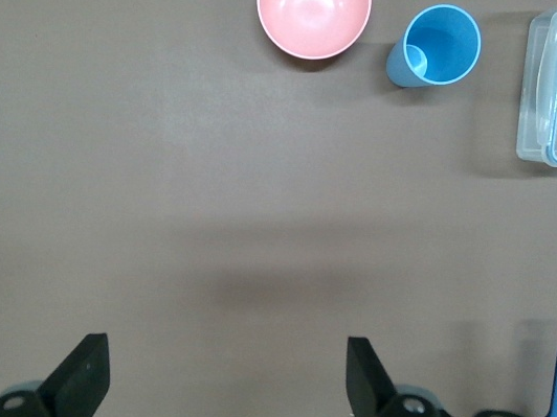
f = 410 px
The spot at pixel [175, 50] sits 522 millimetres from the camera.
The container at [553, 80] sits 487 millimetres from the camera.
The spot at pixel [83, 37] sits 513 millimetres from the camera.
The spot at pixel [143, 249] sits 555 millimetres from the camera.
